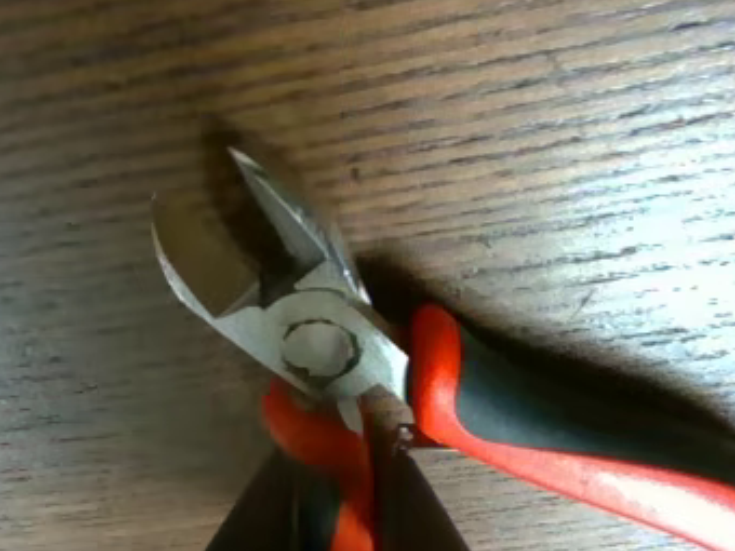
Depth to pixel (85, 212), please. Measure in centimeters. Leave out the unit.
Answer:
7.6
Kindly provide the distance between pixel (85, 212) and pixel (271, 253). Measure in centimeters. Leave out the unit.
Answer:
2.1
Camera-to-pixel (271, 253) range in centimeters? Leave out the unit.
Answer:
7.9
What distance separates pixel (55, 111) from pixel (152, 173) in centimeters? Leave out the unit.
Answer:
1.2
